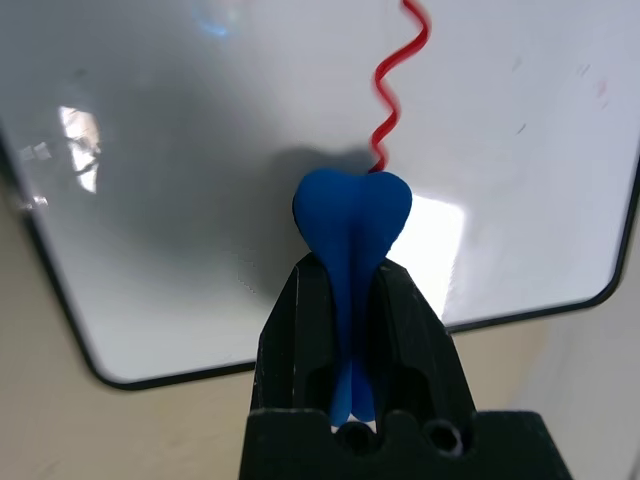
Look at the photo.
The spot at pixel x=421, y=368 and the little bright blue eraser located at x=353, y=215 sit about 50 millimeters from each other.
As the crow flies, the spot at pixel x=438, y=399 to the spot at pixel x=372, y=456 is 19 millimeters.
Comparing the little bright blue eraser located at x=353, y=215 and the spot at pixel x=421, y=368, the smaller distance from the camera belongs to the spot at pixel x=421, y=368.
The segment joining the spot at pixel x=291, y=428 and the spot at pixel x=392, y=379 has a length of 29 millimeters.
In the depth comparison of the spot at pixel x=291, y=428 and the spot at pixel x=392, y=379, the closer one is the spot at pixel x=291, y=428.
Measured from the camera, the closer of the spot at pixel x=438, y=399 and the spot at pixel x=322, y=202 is the spot at pixel x=438, y=399.
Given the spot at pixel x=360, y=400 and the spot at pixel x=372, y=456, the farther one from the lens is the spot at pixel x=360, y=400.
